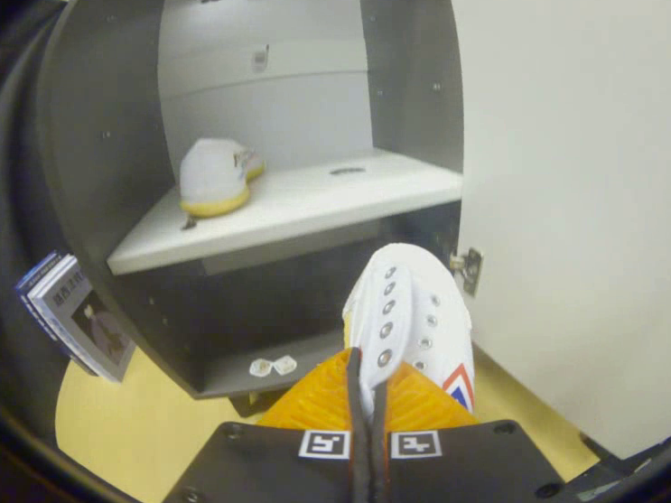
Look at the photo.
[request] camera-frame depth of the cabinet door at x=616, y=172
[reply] I'd say 10.9 cm.
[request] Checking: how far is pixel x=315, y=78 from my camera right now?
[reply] I'd estimate 39.0 cm.
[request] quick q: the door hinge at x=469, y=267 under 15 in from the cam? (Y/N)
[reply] Y.
